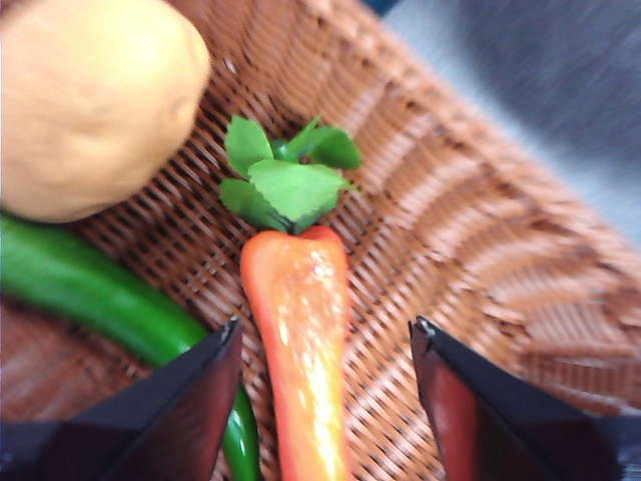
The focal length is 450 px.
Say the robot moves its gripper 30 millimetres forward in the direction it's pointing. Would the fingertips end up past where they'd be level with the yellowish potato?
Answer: no
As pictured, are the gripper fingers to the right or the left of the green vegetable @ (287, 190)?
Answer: right
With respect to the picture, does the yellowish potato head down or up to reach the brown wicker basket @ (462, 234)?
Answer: down
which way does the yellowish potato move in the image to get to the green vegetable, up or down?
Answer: down
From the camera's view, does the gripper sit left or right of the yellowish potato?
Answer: right
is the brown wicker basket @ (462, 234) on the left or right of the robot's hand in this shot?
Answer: right
